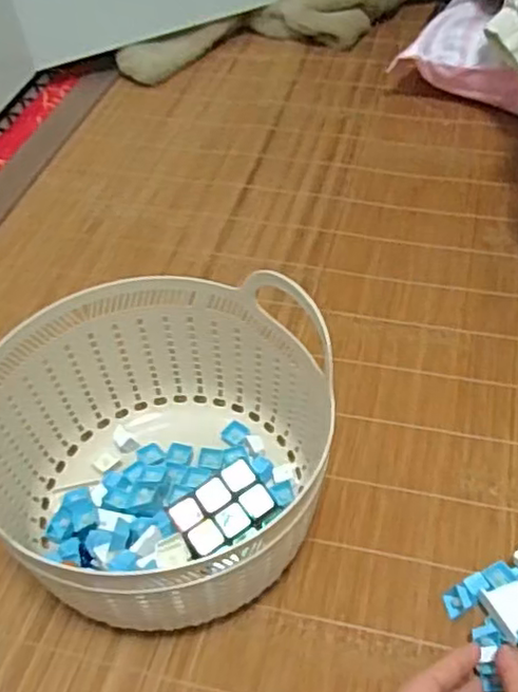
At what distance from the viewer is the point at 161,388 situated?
1.894 feet

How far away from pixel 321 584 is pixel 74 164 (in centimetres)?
59.7

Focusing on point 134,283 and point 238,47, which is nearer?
point 134,283

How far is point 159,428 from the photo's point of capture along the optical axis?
0.562 meters

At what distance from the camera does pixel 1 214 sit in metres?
0.796

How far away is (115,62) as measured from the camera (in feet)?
3.322

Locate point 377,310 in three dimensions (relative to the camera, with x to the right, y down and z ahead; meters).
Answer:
(0.112, -0.033, 0.650)

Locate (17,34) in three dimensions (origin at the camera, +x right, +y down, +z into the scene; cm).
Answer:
(-30.3, -38.9, 91.3)

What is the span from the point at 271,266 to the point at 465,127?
1.124 feet

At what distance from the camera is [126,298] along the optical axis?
51.8 centimetres

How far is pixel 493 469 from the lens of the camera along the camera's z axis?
0.520 m

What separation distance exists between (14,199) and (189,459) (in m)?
0.439

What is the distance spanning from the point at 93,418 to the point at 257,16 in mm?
764

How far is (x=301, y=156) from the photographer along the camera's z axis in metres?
0.837

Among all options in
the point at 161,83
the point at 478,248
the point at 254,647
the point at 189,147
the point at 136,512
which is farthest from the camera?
the point at 161,83

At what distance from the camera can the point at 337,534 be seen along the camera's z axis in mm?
491

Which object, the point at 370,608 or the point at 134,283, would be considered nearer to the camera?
the point at 370,608

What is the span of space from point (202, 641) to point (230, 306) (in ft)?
0.761

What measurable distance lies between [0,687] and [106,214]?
0.499 meters

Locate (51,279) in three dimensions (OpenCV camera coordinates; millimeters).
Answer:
(-210, -66, 715)

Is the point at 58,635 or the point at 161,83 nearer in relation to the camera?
the point at 58,635

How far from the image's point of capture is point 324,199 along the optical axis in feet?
2.557

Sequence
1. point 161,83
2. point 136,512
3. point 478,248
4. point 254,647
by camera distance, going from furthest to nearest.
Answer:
point 161,83, point 478,248, point 136,512, point 254,647
